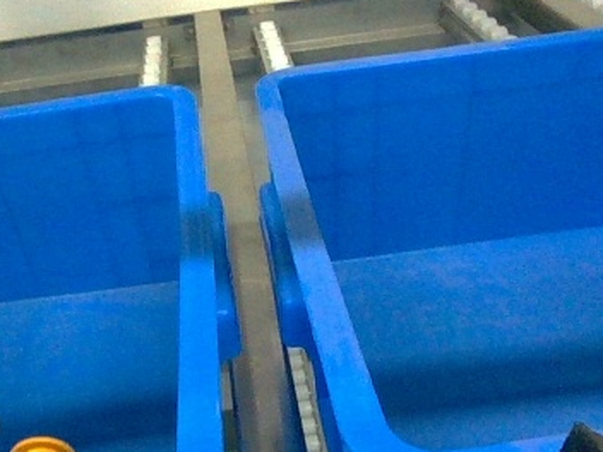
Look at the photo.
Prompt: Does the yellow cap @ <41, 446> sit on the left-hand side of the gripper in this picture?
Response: yes

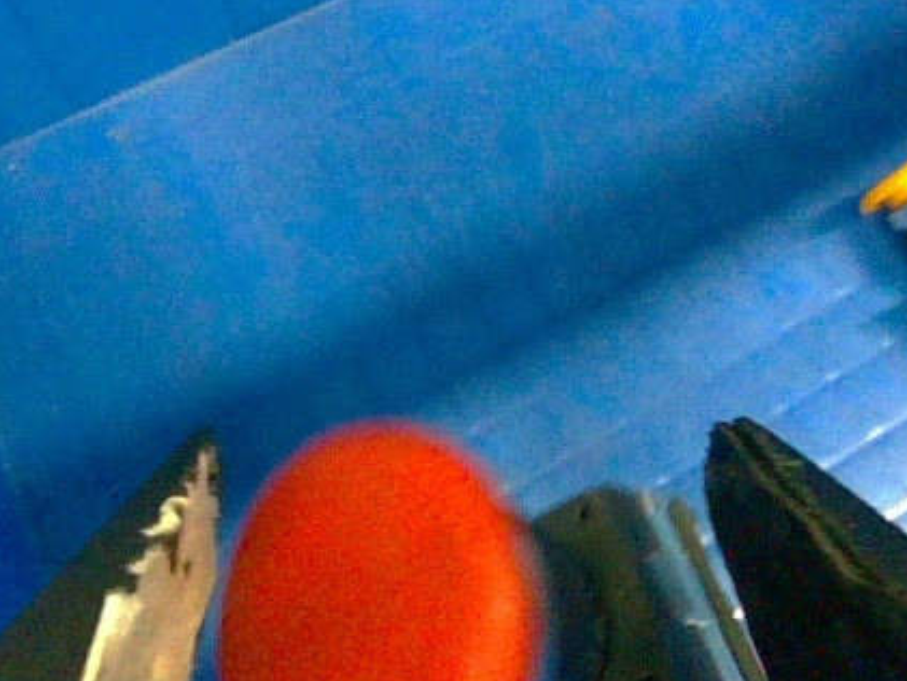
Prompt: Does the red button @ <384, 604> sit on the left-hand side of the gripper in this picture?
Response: yes

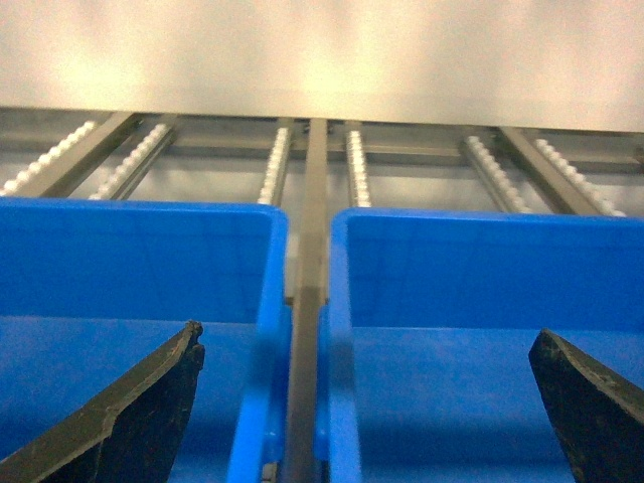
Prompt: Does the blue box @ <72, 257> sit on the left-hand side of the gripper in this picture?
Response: yes

